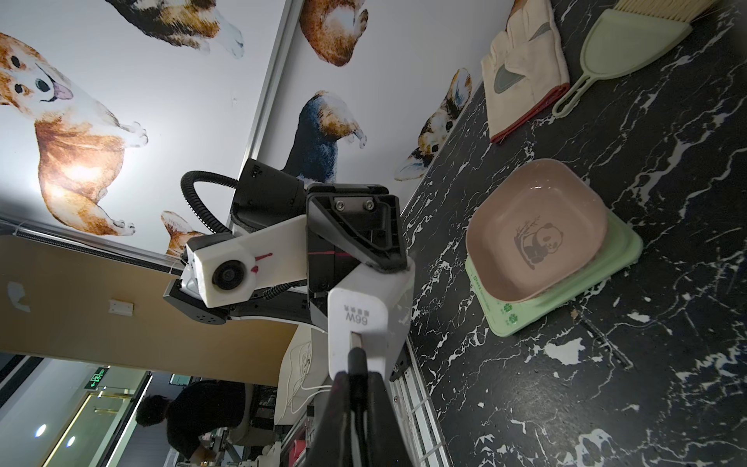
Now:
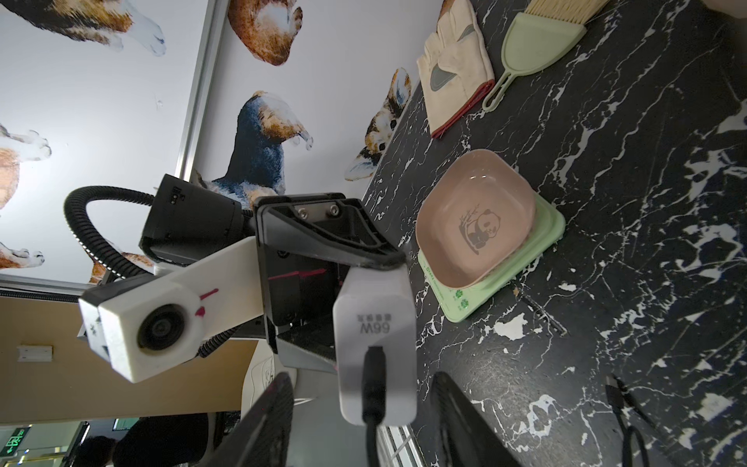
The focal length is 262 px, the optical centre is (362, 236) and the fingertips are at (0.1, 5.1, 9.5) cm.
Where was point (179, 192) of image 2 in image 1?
[258, 169]
